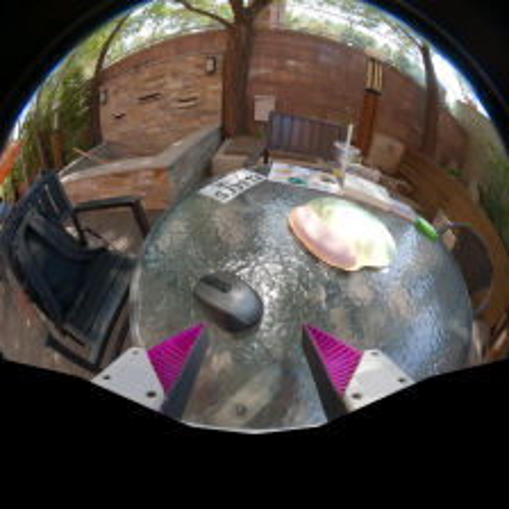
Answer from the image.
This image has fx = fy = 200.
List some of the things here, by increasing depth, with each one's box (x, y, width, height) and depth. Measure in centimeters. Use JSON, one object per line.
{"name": "black computer mouse", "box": [193, 270, 71, 64], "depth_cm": 21.7}
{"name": "iridescent mouse pad", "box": [289, 198, 106, 72], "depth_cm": 35.7}
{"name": "white book", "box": [198, 168, 68, 37], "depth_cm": 45.4}
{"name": "white book", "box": [343, 173, 50, 38], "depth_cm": 48.3}
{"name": "plastic cup with straw", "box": [334, 123, 18, 68], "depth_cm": 51.9}
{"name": "brown wooden bench", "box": [243, 111, 102, 57], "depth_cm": 106.2}

